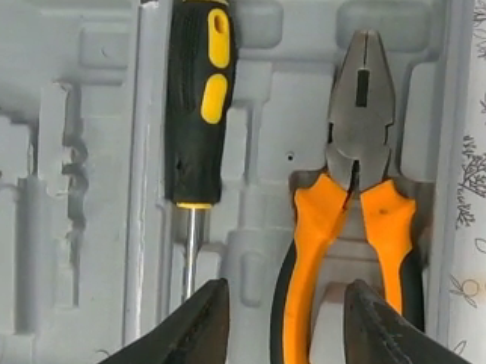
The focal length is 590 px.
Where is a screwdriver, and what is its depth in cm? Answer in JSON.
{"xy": [203, 55], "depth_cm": 22.4}
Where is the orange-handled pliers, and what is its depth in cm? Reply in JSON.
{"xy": [364, 100], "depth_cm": 21.8}
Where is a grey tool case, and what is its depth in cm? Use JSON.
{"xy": [12, 191], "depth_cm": 25.7}
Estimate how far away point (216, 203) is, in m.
0.239
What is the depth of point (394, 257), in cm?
21.7
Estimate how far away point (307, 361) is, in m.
0.235
